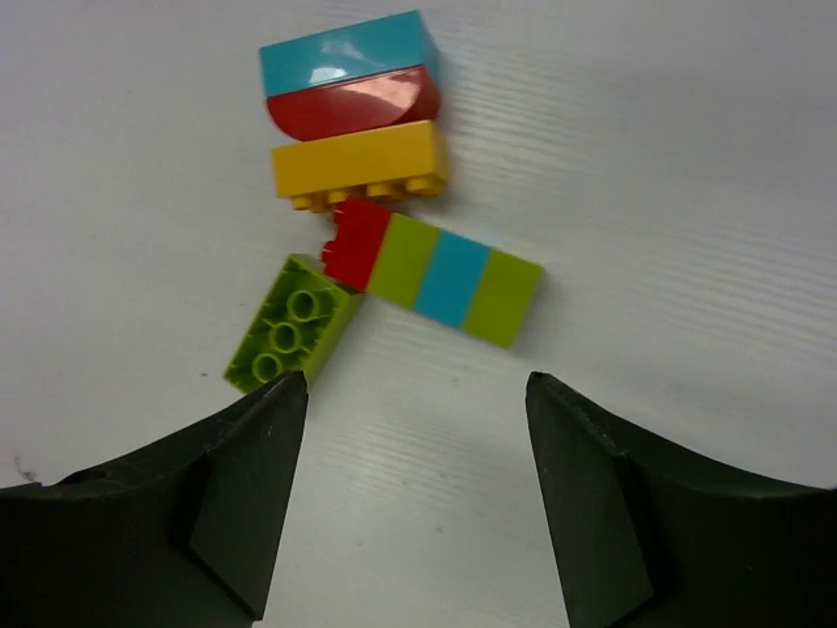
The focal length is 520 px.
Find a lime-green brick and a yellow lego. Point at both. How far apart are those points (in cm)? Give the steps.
Lime-green brick: pixel (408, 245), depth: about 18.6 cm
Yellow lego: pixel (390, 162), depth: about 18.6 cm
Gap across the image: about 3.0 cm
Depth gap = 18.6 - 18.6 = 0.0 cm
Straight-line distance = sqrt(gap across the image^2 + depth gap^2) = sqrt(3.0^2 + 0.0^2) = 3.0 cm
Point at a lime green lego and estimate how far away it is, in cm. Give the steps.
Location: (306, 310)
Edges: (258, 313), (328, 354)
Size in the image = sqrt((328 - 258)^2 + (354 - 313)^2) = 81 px
Physical size: about 3.4 cm
Depth = focal length * physical size / size in the image = 520 * 3.4 / 81 = 21.8 cm
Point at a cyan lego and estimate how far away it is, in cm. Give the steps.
Location: (461, 258)
Edges: (437, 319), (467, 238)
Size in the image = sqrt((467 - 437)^2 + (319 - 238)^2) = 86 px
Physical size: about 3.1 cm
Depth = focal length * physical size / size in the image = 520 * 3.1 / 86 = 18.7 cm
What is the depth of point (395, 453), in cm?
22.7
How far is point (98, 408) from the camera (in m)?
0.265
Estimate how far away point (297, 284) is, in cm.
21.5
